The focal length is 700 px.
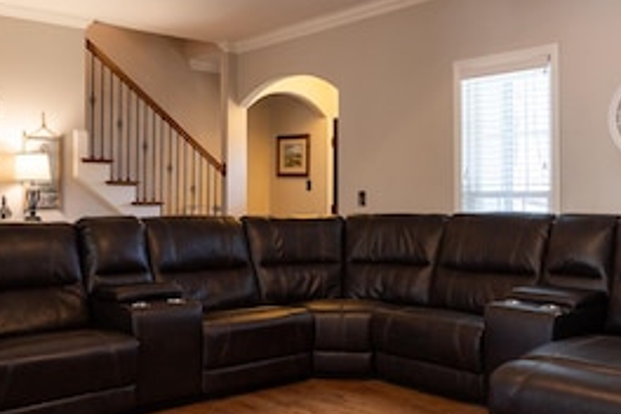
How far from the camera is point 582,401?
2.65m

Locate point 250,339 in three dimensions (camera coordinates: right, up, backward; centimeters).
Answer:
(-36, -80, -415)

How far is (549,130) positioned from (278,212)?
508 cm

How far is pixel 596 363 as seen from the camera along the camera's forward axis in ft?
9.20

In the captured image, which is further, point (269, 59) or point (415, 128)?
point (269, 59)

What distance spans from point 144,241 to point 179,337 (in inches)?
33.6

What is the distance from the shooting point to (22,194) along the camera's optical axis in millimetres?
6005

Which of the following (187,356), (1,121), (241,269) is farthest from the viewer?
(1,121)

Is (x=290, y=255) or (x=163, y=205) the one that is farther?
(x=163, y=205)

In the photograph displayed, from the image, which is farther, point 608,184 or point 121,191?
point 121,191

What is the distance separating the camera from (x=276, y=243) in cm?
507

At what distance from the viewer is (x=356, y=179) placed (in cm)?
608

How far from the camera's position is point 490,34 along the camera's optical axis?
5.07 meters

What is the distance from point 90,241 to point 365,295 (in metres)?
1.98

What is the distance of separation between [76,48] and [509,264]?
4.23 m

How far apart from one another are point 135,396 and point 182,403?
0.36m

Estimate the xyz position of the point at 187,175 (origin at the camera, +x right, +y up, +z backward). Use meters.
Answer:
(-1.33, 0.32, -7.59)

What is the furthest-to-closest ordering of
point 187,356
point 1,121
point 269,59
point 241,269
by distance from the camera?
point 269,59 > point 1,121 > point 241,269 > point 187,356

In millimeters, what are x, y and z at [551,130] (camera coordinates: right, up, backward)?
(1585, 490, -4675)

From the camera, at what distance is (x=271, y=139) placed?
370 inches

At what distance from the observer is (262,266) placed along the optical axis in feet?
16.2

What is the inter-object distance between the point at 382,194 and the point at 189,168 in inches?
103

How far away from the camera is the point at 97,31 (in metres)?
7.60
